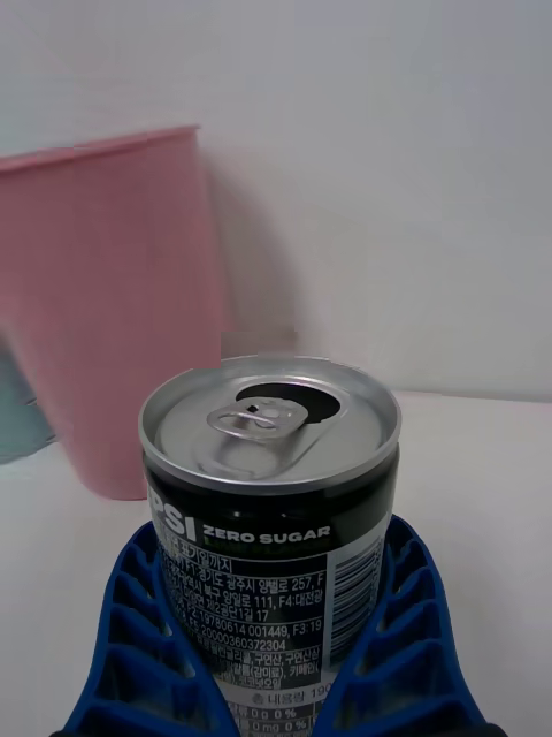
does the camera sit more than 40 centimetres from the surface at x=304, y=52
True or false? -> false
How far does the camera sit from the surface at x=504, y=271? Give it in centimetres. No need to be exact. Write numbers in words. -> thirty-one centimetres
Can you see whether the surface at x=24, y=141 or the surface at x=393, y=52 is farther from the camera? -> the surface at x=24, y=141
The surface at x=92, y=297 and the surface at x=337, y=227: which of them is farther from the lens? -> the surface at x=337, y=227
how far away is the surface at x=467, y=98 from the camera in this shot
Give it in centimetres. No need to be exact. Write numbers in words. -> twenty-six centimetres
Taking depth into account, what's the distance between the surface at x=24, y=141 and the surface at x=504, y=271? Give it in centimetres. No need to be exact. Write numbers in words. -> thirty-nine centimetres
